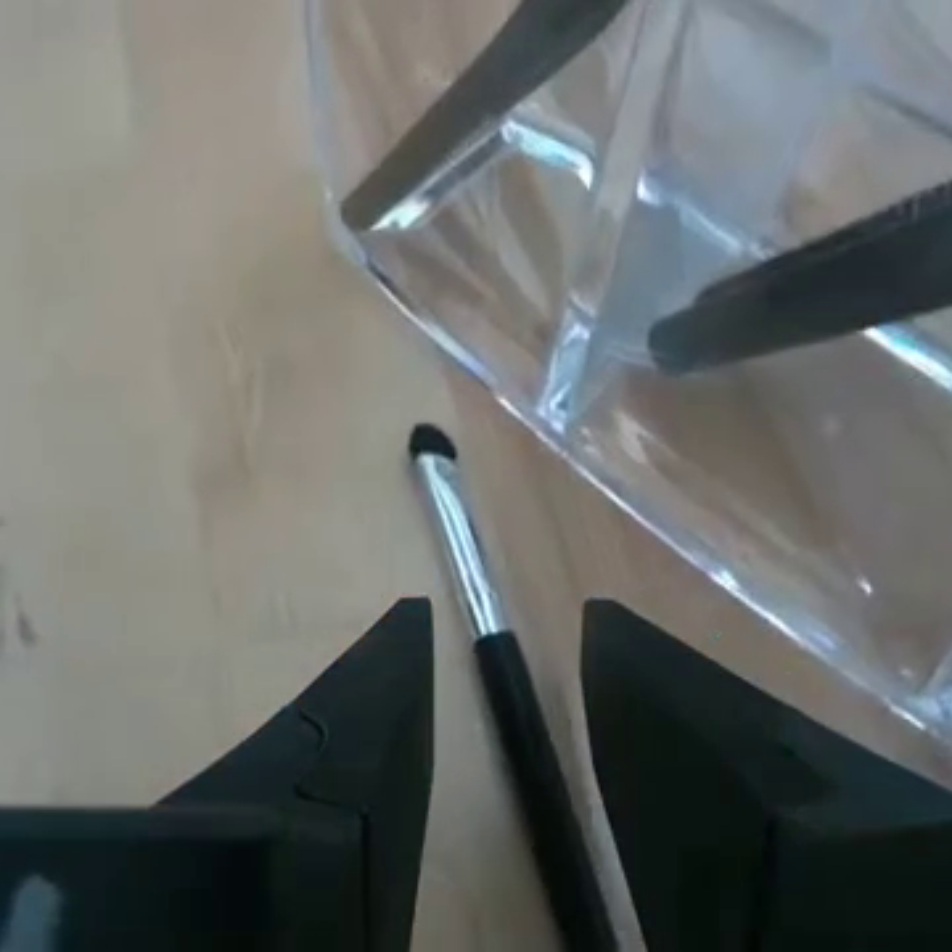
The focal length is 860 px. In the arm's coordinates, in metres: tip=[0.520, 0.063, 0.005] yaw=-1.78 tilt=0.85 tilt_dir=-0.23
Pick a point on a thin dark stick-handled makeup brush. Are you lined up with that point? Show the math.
Thin dark stick-handled makeup brush: pixel (509, 686)
Going straight down, the gripper lands at: (498, 657)
Offset right in the picture ≈ 0.001 m
Offset up in the picture ≈ -0.004 m
Picture right, in the arm's axes = (cos(yaw), sin(yaw)) = (cos(-1.78), sin(-1.78)) = (-0.208, -0.978)
Picture up, in the arm's axes = (-sin(yaw), cos(yaw)) = (0.978, -0.208)
Move = offset right × picture right + offset up × picture up = 0.001 × (-0.208, -0.978) + (-0.004) × (0.978, -0.208) = (-0.004, 0.000) m
Target = tip + move = (0.520, 0.063) + (-0.004, 0.000) = (0.516, 0.063) m
Distance to move = √((-0.004)² + 0.000²) = 0.004 m
Lined up (within 0.02 m)? 0.004 < 0.02, so yes
